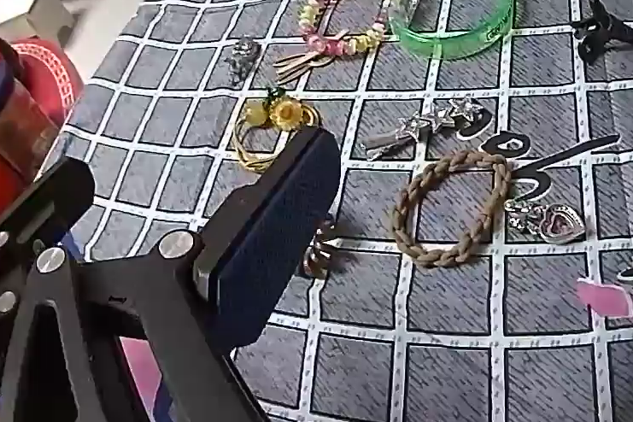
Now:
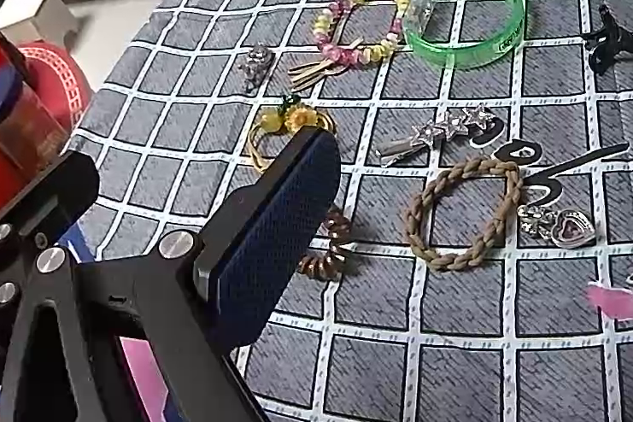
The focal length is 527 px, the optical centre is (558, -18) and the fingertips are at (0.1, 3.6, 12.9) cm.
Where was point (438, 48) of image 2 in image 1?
[425, 38]
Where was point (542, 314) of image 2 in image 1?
[531, 312]
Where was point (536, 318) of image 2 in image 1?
[525, 316]
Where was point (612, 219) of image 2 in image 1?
[602, 213]
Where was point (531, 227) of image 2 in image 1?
[519, 221]
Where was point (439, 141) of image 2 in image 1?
[425, 133]
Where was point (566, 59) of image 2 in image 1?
[555, 48]
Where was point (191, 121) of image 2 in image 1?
[178, 116]
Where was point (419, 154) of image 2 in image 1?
[405, 146]
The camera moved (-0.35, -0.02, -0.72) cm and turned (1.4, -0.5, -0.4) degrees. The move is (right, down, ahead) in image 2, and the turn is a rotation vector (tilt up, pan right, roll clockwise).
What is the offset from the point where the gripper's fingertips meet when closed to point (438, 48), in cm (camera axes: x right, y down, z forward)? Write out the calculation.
Same point in image 1: (425, 38)
Lens distortion: small
With the camera's turn undone = (425, 38) rotated by (-1.4, 0.5, 0.4) degrees = (429, 50)
Shift in x = 429 - 438 = -9 px, too small to triangulate
Estimated depth ~ 28.8 cm
Right of the camera ~ -6.7 cm
Down from the camera ~ 3.7 cm
From the fingertips = (right, down, depth) - fingertips = (-6.7, 3.7, 28.8) - (0.1, 3.6, 12.9) = (-6.8, 0.1, 15.9) cm
Would closing now pinch that exact spot? no
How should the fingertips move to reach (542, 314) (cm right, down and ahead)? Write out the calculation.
Same point in image 1: (531, 312)
Lens distortion: too large to triangulate
Estimated depth ~ 18.0 cm
Right of the camera ~ -0.6 cm
Down from the camera ~ 13.3 cm
From the fingertips = (right, down, depth) - fingertips = (-0.6, 13.3, 18.0) - (0.1, 3.6, 12.9) = (-0.7, 9.7, 5.1) cm
Would closing now pinch that exact spot? no
